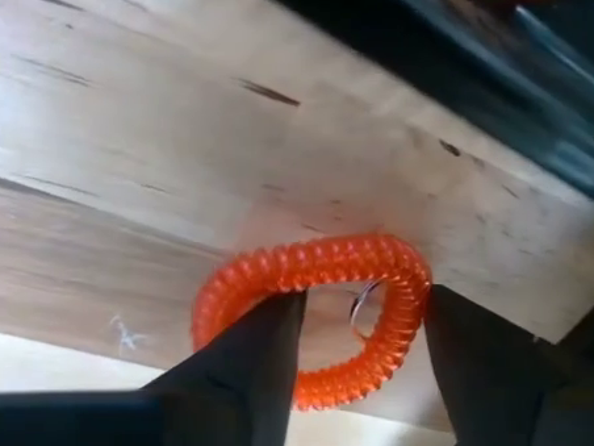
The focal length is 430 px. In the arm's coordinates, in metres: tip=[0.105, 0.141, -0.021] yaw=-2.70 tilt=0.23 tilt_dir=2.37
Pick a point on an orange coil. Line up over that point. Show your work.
Orange coil: at (369, 257)
Spot straight below the gripper: (369, 298)
Error right in the image ≈ -0.002 m
Error up in the image ≈ 0.019 m
Image right, in the arm's axes = (cos(yaw), sin(yaw)) = (cos(-2.70), sin(-2.70)) = (-0.904, -0.427)
Image up, in the arm's axes = (-sin(yaw), cos(yaw)) = (0.427, -0.904)
Move = error right × image right + error up × image up = -0.002 × (-0.904, -0.427) + 0.019 × (0.427, -0.904) = (0.010, -0.016) m
Target = tip + move = (0.105, 0.141) + (0.010, -0.016) = (0.115, 0.125) m
Distance to move = √(0.010² + (-0.016)²) = 0.019 m
Lined up to begin with (within 0.02 m)? 0.019 < 0.02, so yes
